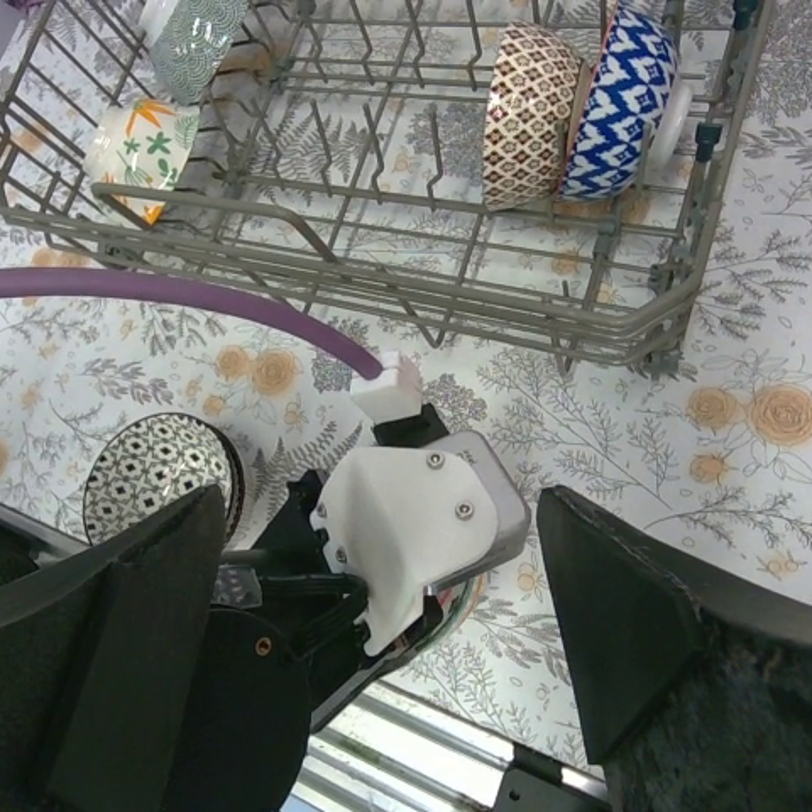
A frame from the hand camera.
Operator: Is the blue zigzag bowl near 638,60 on the left or right of the gripper as seen in the photo?
Robot: right
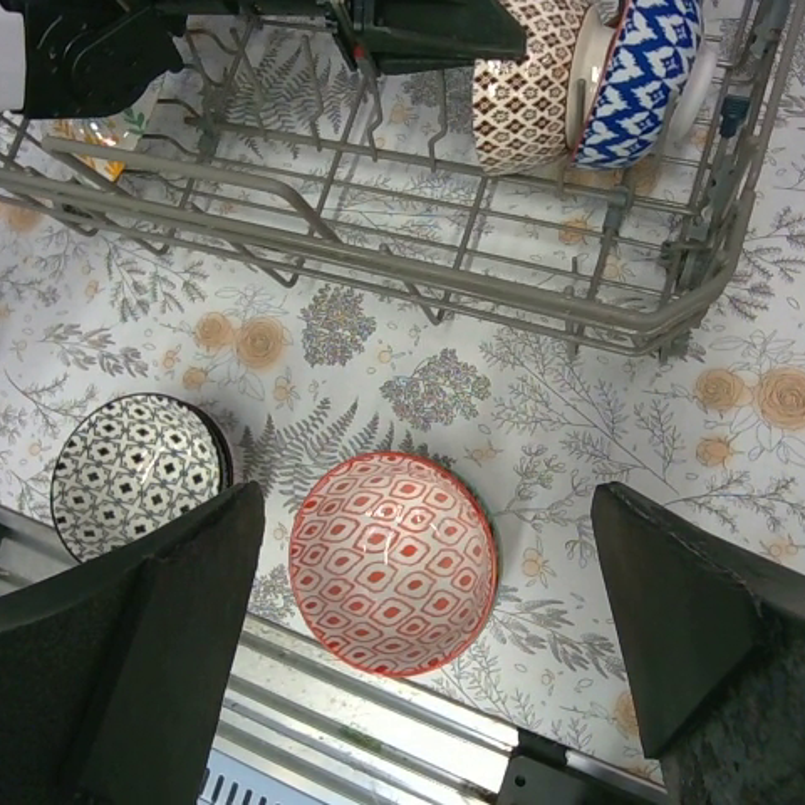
Operator: Is the red bowl near 393,545 on the left or right of the gripper as seen in the photo?
Robot: left
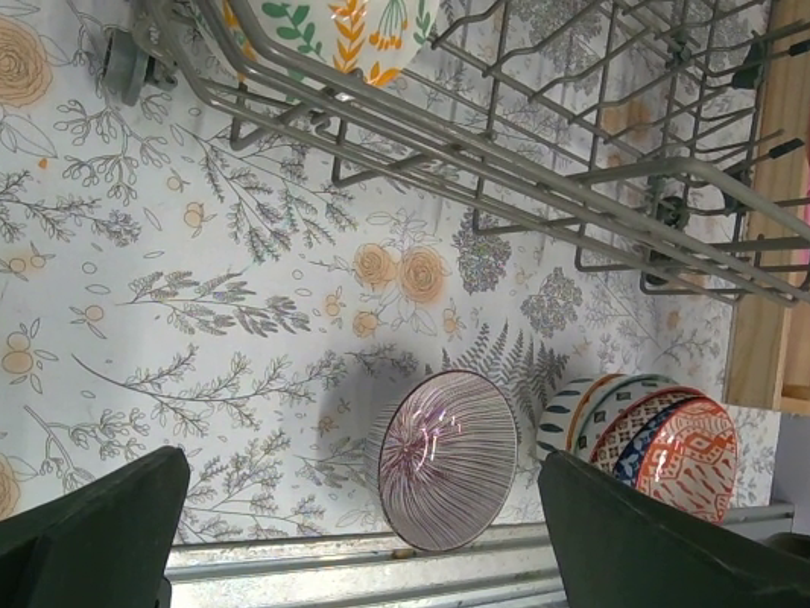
Operator: Is the top bowl near 439,452 on the left or right of the gripper as seen in the photo?
Robot: right
